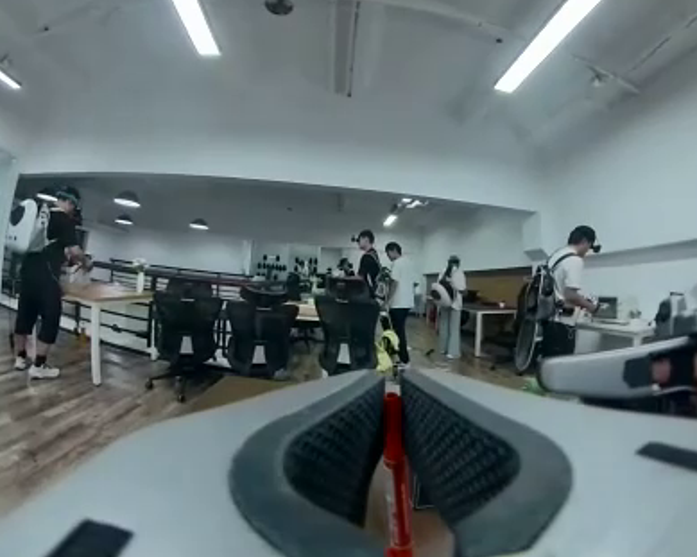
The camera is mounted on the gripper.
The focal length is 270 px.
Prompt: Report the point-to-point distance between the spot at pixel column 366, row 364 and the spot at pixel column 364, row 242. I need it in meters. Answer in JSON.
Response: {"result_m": 1.81}

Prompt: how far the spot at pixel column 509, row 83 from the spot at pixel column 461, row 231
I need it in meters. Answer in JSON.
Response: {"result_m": 3.48}

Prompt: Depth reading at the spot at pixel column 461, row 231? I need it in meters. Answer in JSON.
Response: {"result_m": 4.95}

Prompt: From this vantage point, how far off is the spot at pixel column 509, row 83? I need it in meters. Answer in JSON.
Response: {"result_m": 1.67}

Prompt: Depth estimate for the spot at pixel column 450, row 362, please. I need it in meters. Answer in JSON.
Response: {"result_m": 3.64}

